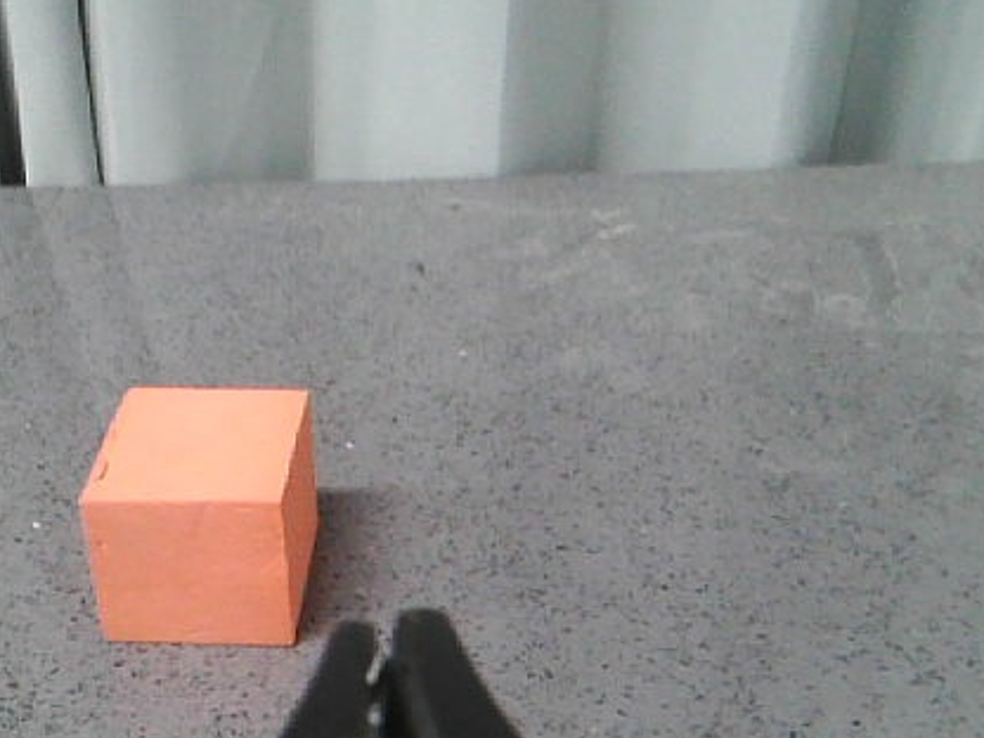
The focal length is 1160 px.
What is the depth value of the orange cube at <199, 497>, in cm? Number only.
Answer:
34.1
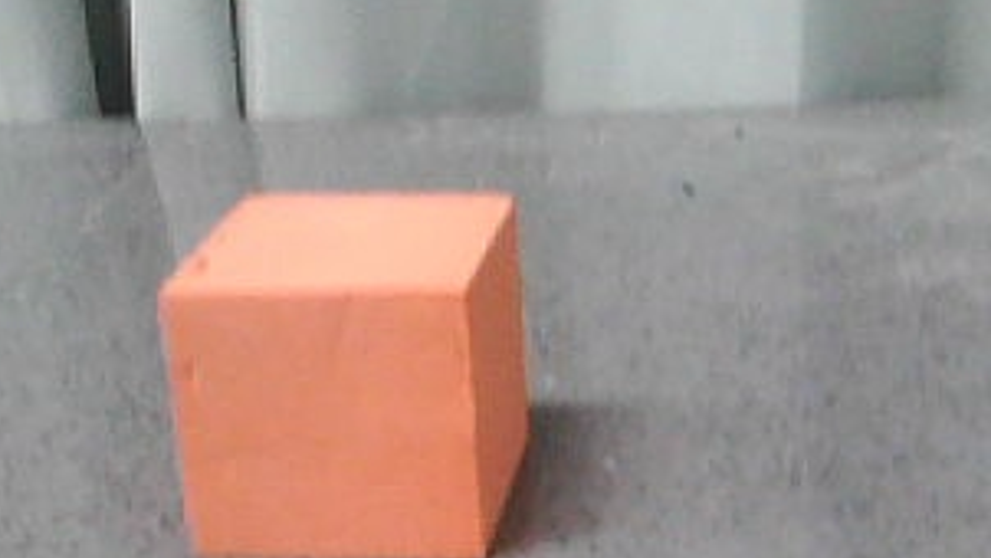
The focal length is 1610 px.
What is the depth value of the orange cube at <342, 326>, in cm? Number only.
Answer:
31.1
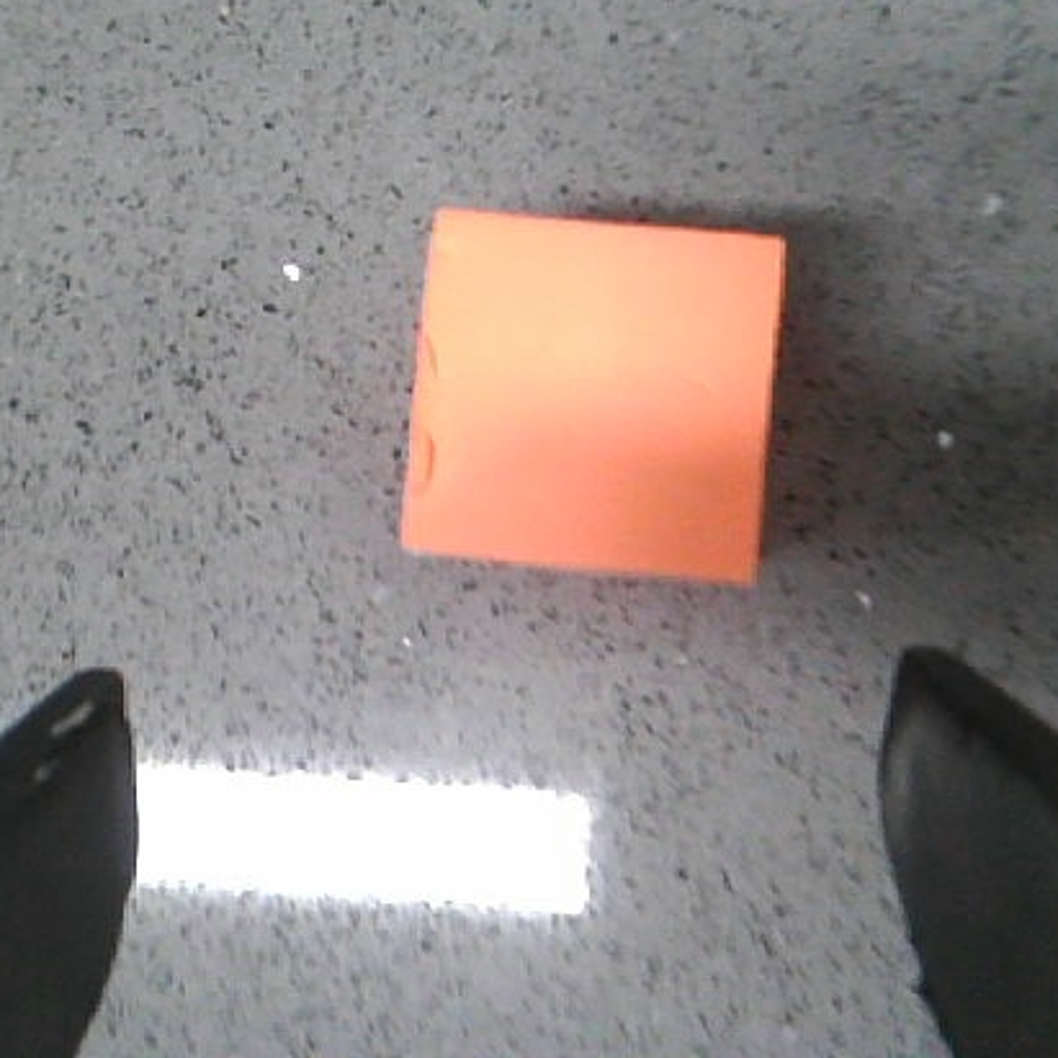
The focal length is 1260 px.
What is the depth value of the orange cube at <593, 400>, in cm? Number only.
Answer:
21.6
